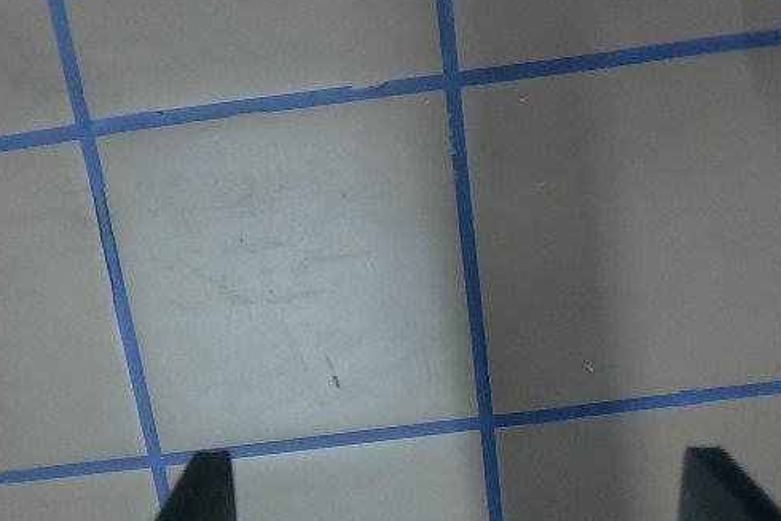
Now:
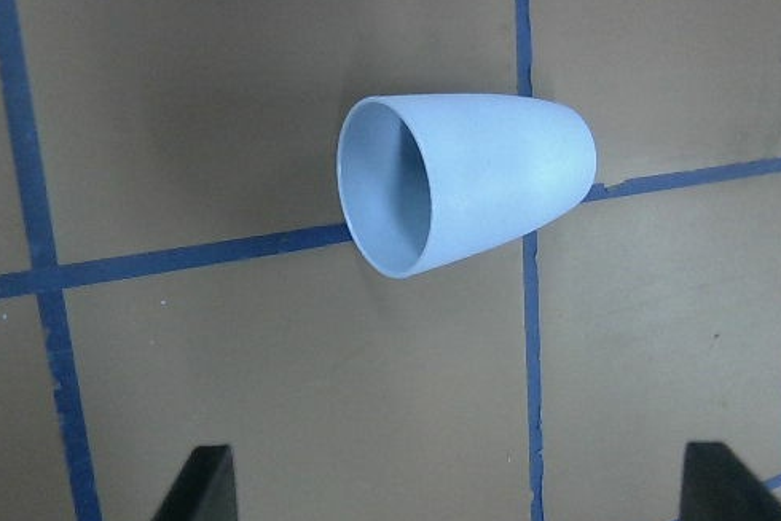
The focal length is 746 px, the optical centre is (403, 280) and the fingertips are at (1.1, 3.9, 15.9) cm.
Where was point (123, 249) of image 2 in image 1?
[503, 60]
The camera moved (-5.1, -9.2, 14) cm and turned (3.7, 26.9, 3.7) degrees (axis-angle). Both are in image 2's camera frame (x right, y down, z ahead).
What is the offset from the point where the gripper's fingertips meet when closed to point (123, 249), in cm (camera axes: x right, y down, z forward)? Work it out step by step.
In image 1: (503, 60)
Lens distortion: small
Corrected for the turn = (503, 60) rotated by (-3.7, -26.9, -3.7) degrees = (130, 108)
Shift in y = 108 − 249 = -141 px
Pixels from centre = 108 − 280 = -172 px
Depth = (focal length × move down − pixels from centre × move ahead) / shift = (746 × (-9.2) − (-172) × 14) / (-141) = (-6863.2 − (-2408)) / (-141) = -4455.2 / (-141) = 31.6 cm
Right of the camera = (x − centre x) × depth / focal length = (123 − 403) × 31.6 / 746 = -11.9 cm
Down from the camera = (y − centre y) × depth / focal length = (249 − 280) × 31.6 / 746 = -1.3 cm
From the fingertips = (right, down, depth) − fingertips = (-11.9, -1.3, 31.6) − (1.1, 3.9, 15.9) = (-13.0, -5.2, 15.7) cm
Would the fingertips close on that exact spot? no
